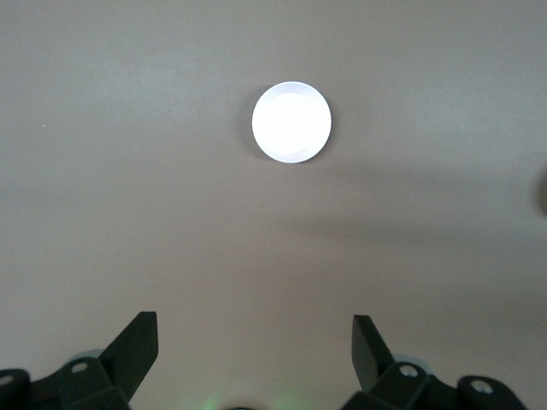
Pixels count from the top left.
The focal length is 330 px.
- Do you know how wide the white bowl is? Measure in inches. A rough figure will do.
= 5
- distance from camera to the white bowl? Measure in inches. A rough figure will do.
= 21
